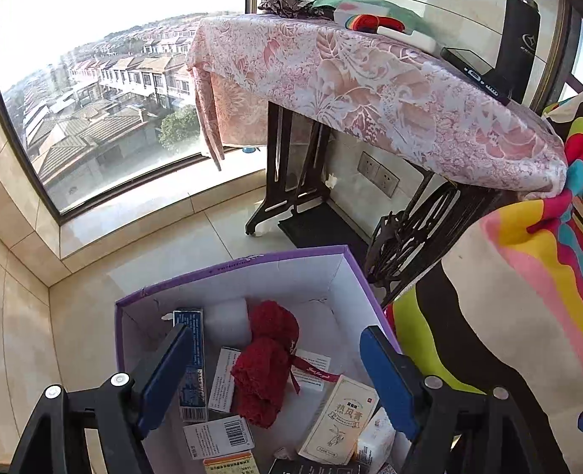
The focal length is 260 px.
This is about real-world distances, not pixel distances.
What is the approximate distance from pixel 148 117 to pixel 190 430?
1.052 m

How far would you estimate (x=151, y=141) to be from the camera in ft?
3.031

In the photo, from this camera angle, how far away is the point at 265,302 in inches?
10.54

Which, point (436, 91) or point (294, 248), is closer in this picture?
point (436, 91)

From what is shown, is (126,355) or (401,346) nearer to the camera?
(126,355)

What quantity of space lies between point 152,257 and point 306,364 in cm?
81.0

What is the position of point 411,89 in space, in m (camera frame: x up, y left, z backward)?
(0.152, -0.124, -0.214)

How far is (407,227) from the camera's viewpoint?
1.534 feet

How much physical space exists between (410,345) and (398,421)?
18.7cm

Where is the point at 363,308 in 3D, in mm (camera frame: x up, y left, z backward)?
(-71, -73, -250)

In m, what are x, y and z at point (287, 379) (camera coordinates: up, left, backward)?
(-0.145, 0.003, -0.237)

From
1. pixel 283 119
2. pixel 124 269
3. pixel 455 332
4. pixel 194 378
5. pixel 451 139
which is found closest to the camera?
pixel 455 332

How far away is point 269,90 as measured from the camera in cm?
39.7

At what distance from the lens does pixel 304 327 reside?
31.3 cm

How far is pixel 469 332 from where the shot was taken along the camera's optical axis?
0.163m

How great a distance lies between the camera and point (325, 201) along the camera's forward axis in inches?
41.02

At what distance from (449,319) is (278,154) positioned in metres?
0.678

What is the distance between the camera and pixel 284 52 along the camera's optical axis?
0.330 meters

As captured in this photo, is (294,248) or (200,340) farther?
(294,248)

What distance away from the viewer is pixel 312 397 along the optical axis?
0.775 ft

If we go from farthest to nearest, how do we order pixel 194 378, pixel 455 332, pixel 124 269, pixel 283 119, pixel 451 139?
pixel 124 269
pixel 283 119
pixel 194 378
pixel 451 139
pixel 455 332

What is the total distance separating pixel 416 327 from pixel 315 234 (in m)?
0.706

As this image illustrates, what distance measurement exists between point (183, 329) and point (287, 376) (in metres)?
0.182
